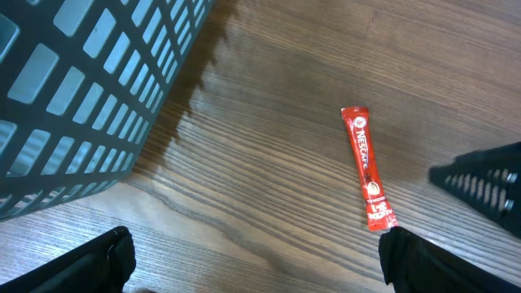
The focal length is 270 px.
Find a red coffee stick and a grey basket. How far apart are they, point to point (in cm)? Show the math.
Red coffee stick: at (355, 114), depth ≈ 33.2 cm
Grey basket: at (93, 52), depth ≈ 14.9 cm
Gap in the image plane ≈ 21.4 cm
Depth gap = 33.2 − 14.9 = 18.3 cm
Distance = √(gap in the image plane² + depth gap²) = √(21.4² + 18.3²) = 28.2 cm
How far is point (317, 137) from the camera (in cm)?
33.3
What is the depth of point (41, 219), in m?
0.300
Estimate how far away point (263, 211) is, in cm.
31.7
